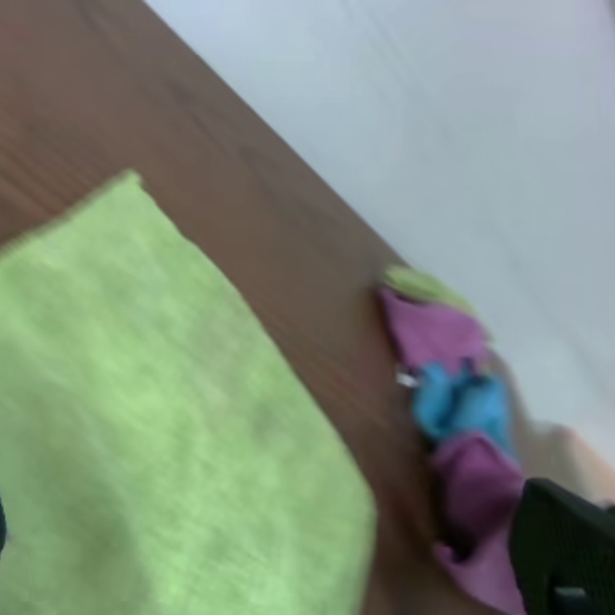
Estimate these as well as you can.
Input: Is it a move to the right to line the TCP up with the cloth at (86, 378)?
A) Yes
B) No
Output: B
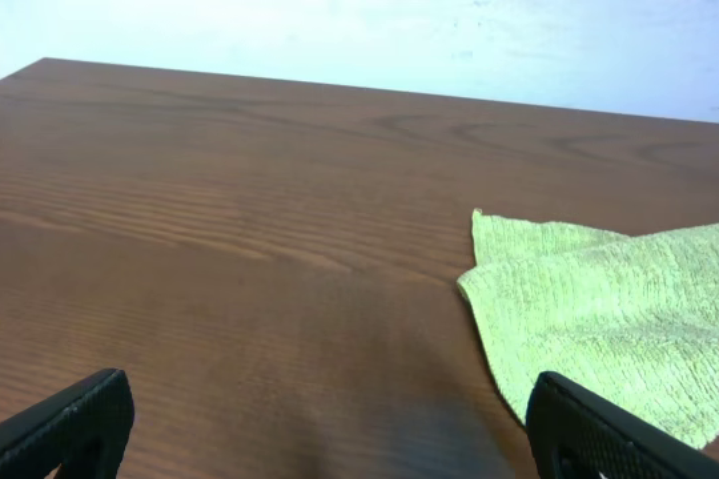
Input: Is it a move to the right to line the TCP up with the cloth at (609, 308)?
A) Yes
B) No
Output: A
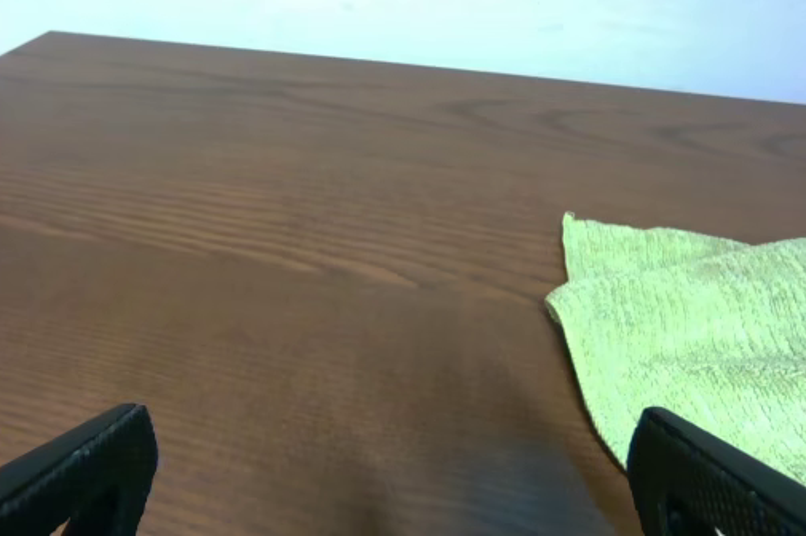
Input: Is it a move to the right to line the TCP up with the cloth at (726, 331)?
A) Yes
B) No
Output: A
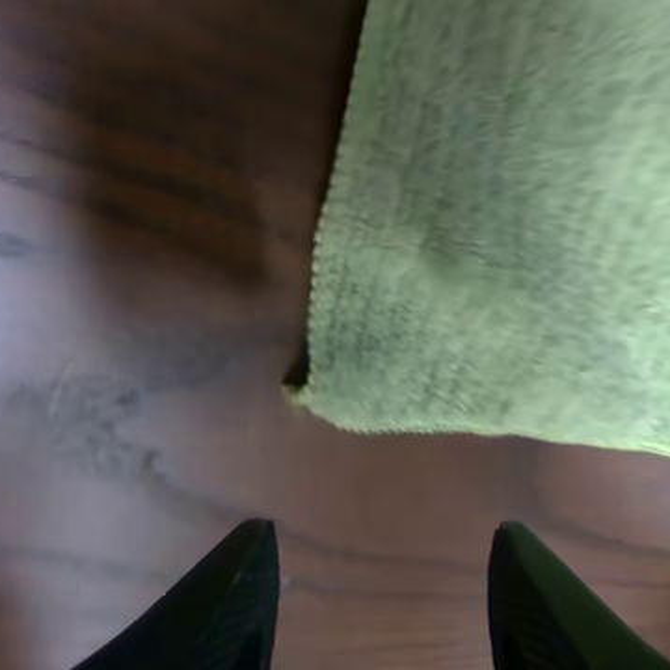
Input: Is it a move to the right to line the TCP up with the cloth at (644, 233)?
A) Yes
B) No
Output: A
